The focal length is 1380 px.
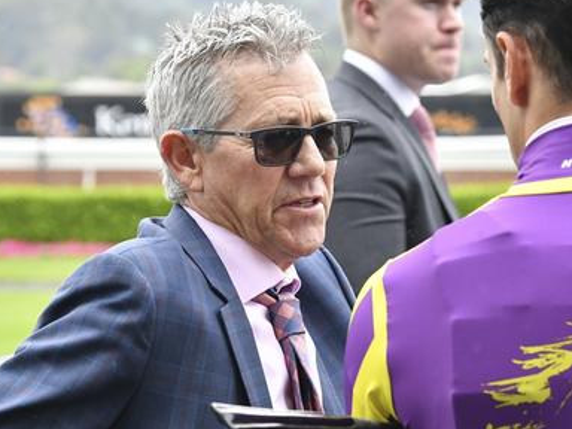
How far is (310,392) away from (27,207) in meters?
14.1

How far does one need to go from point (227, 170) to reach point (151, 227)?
0.14 meters

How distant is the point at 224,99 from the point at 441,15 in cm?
191

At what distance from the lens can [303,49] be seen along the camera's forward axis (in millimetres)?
2154

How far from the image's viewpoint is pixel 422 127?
12.5 ft

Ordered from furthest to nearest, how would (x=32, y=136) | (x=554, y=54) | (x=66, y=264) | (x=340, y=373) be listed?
(x=32, y=136) > (x=66, y=264) > (x=340, y=373) > (x=554, y=54)

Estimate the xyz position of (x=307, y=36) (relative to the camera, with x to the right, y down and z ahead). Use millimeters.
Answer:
(34, -279, 2158)

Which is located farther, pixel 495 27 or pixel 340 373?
pixel 340 373

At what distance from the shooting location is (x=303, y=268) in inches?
91.0

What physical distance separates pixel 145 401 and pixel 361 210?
1.49 metres

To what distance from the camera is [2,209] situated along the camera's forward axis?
52.0 feet

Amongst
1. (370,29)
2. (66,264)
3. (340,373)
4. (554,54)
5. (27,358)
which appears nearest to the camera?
(554,54)

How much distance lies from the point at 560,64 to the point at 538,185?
0.14 metres

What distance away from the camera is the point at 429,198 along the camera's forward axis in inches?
136

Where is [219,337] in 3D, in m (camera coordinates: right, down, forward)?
(-0.09, 0.17, 1.95)

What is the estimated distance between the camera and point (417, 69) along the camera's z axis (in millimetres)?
3822

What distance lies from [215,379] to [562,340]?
644 millimetres

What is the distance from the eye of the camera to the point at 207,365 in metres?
1.92

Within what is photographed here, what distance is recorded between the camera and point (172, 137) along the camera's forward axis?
2.14 meters

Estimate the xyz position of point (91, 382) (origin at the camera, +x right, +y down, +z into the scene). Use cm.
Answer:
(-25, 22, 180)

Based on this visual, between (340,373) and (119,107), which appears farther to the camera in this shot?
(119,107)

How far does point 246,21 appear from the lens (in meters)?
2.11

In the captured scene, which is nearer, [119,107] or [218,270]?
[218,270]
